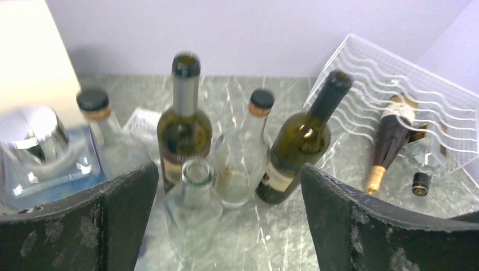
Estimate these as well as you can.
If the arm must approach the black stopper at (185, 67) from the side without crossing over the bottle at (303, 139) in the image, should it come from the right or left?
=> Left.
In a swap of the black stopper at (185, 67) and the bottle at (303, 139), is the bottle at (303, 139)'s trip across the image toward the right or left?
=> Left.
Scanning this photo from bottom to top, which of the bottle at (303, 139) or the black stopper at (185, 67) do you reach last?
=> The black stopper.
